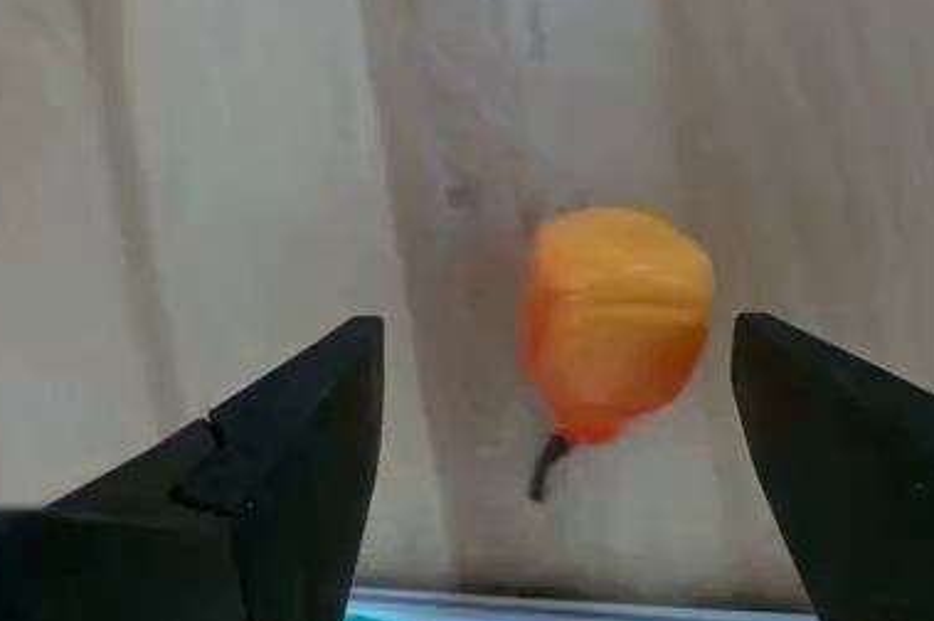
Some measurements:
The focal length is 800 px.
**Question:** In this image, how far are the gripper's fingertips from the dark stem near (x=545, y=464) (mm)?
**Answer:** I estimate 37 mm.

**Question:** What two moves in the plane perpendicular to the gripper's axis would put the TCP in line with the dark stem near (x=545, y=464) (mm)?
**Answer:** Go 1 mm to the right and 33 mm down.

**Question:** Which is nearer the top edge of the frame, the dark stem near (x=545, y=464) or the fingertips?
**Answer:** The fingertips are nearer the top of the frame than the dark stem near (x=545, y=464).

